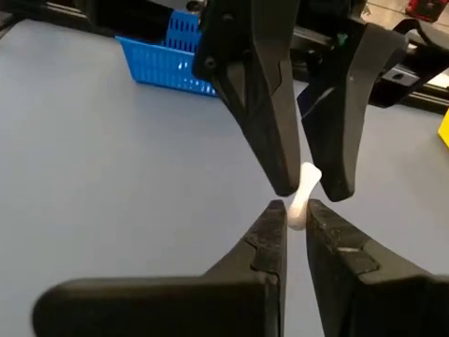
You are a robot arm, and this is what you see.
Before approaching the white trinket at pixel 298,201, the arm must first move 0.1 cm to the right and 0.7 cm up.
